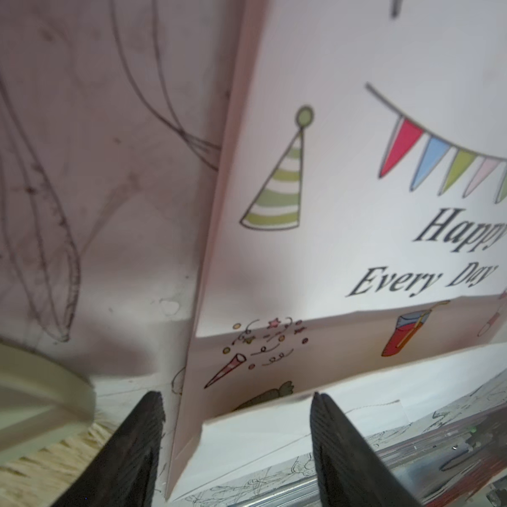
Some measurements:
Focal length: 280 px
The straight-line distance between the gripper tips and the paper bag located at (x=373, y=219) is 3 in.
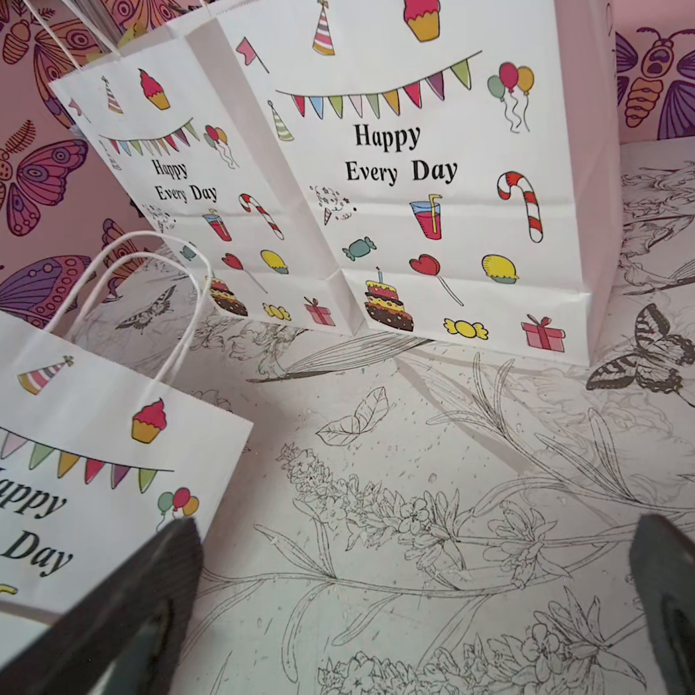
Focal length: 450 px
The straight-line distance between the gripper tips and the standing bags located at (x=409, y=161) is 9 in.
